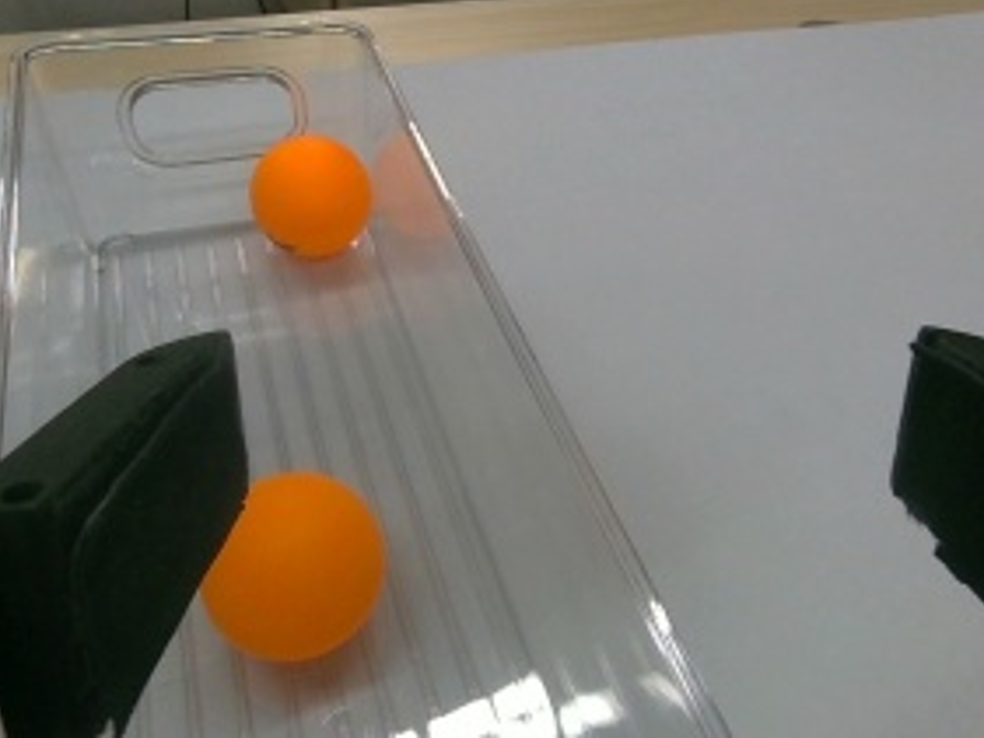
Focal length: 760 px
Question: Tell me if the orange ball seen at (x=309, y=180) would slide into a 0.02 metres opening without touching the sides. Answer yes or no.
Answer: no

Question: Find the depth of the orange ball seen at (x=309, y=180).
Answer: 24.1 centimetres

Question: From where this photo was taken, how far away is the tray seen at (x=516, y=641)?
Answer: 18.7 centimetres

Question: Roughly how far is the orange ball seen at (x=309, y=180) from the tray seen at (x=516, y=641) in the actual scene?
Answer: 14.9 centimetres

